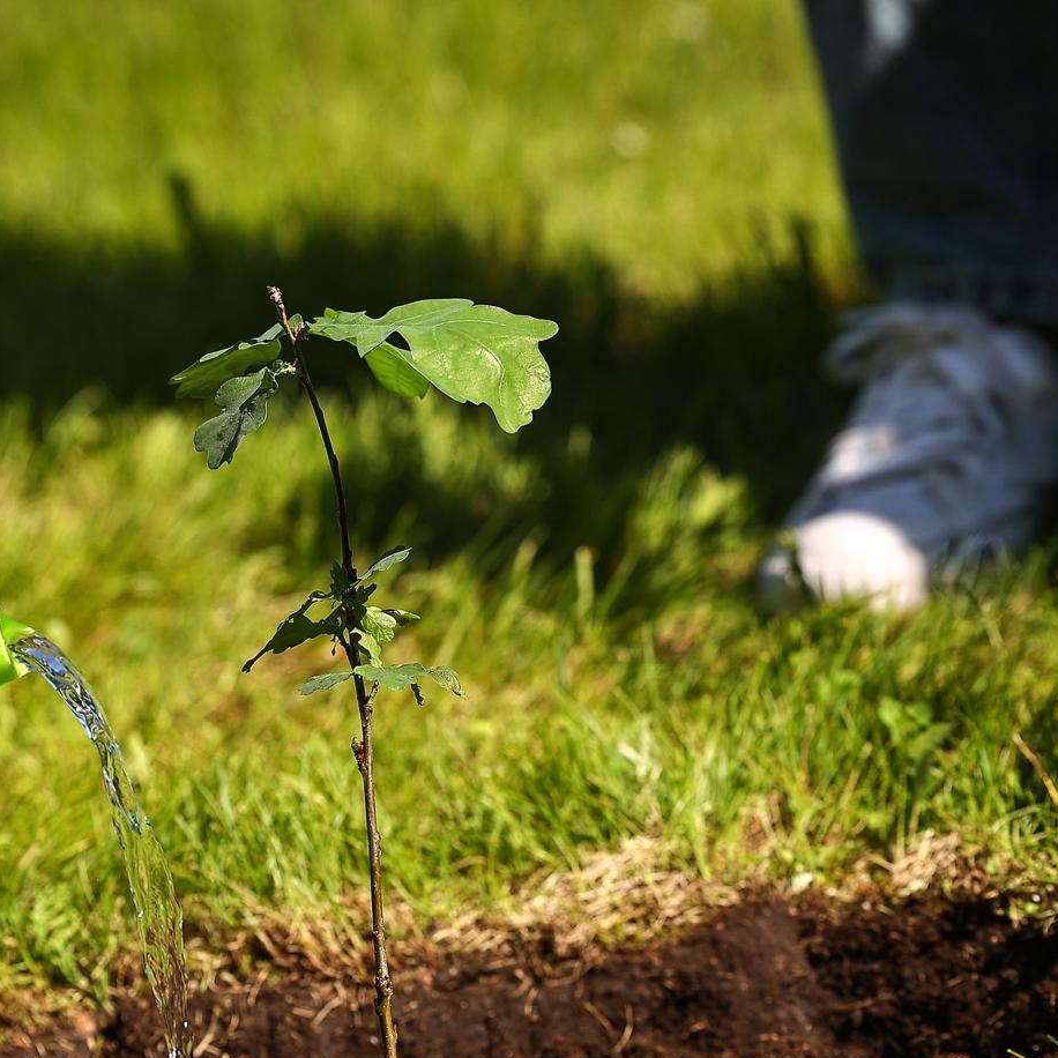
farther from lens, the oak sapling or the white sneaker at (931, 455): The white sneaker
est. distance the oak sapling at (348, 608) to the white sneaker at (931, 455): 444 millimetres
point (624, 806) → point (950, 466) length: 282 millimetres
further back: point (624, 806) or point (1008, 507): Point (1008, 507)
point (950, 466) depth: 1094 millimetres
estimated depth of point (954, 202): 1135 millimetres
